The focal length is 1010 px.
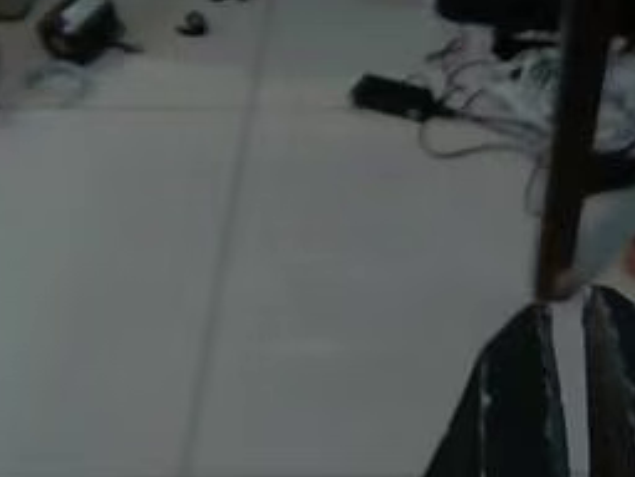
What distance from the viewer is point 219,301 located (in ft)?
3.78

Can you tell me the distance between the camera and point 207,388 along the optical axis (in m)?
1.08

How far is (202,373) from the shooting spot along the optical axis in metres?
1.09

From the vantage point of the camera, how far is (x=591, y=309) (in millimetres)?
97

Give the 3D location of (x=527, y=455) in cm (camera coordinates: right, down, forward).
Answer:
(1.7, 1.7, 8.0)

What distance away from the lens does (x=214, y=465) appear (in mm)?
1018

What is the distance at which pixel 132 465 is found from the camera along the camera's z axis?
1026 mm

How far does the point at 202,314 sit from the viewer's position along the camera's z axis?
1143mm

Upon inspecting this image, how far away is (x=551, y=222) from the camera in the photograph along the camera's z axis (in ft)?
3.42

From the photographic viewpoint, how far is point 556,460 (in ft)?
0.26
